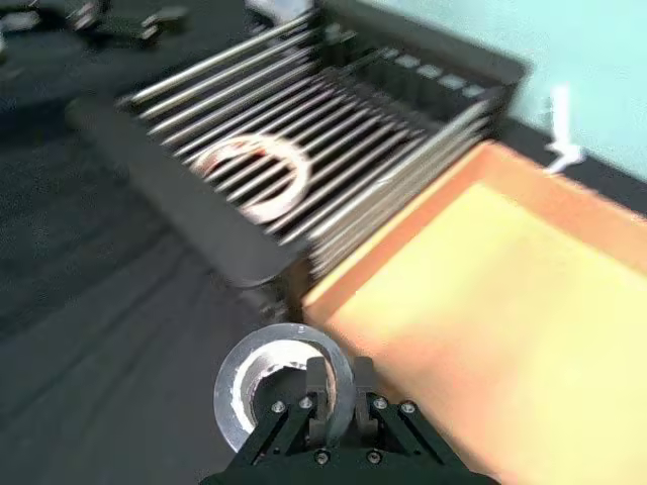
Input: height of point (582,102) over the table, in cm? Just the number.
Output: 3.5
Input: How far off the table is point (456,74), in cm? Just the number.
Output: 7.5
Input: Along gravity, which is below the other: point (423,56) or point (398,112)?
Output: point (398,112)
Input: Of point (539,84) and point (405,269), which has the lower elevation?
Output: point (405,269)
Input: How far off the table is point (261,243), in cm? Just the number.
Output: 8.8
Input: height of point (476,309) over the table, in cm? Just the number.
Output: 0.0
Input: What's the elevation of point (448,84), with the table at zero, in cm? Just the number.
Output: 5.9
